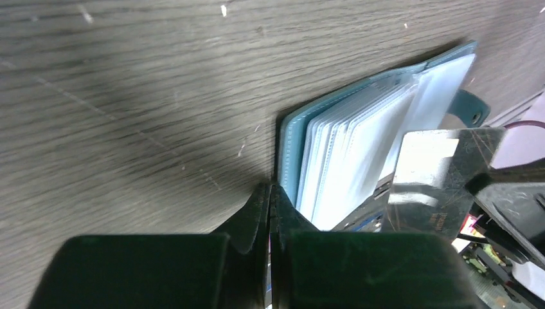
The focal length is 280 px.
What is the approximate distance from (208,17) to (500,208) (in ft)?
0.608

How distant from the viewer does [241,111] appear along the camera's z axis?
0.351ft

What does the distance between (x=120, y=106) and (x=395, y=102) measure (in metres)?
0.122

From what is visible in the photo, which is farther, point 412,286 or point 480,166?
point 480,166

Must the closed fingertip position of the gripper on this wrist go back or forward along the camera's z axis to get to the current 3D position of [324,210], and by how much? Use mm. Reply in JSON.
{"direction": "forward", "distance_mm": 21}

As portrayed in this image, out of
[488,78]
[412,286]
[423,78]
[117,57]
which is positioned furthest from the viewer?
[488,78]

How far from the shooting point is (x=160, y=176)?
4.05 inches

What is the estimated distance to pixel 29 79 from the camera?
63 mm

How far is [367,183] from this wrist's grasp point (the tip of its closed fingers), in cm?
7.5

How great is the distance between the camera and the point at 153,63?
77mm

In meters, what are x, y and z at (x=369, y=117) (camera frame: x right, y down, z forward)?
(0.045, -0.018, 0.129)

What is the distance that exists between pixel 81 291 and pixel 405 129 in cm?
18.8

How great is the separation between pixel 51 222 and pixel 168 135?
0.046m

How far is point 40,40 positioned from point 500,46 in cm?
30.6

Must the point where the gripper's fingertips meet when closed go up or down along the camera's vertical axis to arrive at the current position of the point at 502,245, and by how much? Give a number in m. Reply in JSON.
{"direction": "down", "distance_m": 0.076}

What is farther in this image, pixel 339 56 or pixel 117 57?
pixel 339 56

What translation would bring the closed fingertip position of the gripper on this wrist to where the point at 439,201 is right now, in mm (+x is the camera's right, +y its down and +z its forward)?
(103, 9, 16)

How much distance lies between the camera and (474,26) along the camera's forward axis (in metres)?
0.180

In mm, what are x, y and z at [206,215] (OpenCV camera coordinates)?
(-32, 29, 135)

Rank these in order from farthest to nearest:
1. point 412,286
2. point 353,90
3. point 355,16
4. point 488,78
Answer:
point 488,78
point 353,90
point 355,16
point 412,286

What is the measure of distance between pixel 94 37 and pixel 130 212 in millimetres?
64

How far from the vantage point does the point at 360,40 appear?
0.122 meters

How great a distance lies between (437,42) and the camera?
16.4cm

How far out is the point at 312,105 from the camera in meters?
0.124

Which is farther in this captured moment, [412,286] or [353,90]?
[353,90]

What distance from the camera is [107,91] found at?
7.4 cm

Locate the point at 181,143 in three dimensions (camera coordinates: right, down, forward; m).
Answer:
(-0.033, -0.005, 0.099)
